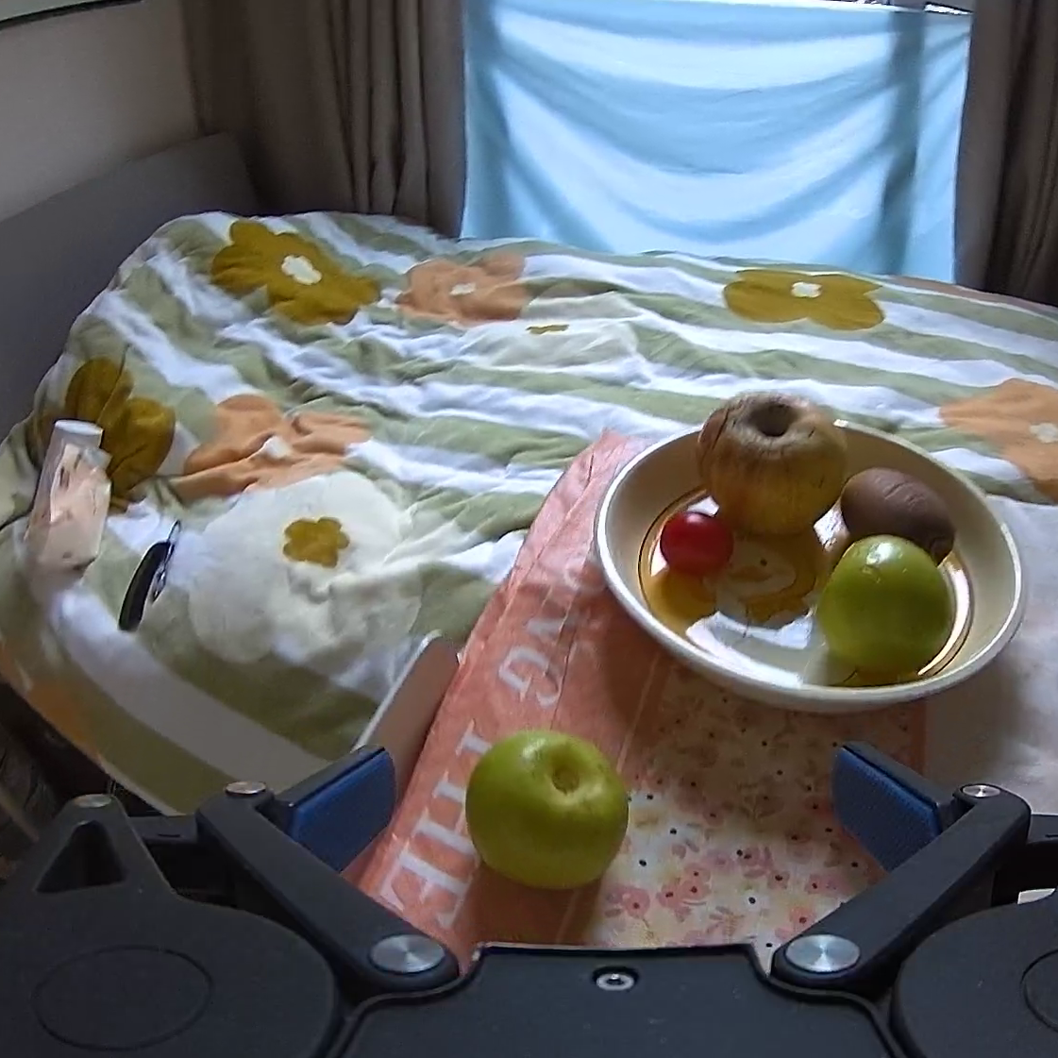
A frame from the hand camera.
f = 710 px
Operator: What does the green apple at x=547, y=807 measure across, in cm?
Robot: about 5.1 centimetres
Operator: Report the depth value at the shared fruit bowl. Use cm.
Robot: about 30.1 centimetres
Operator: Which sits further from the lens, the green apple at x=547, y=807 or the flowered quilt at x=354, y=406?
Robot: the flowered quilt
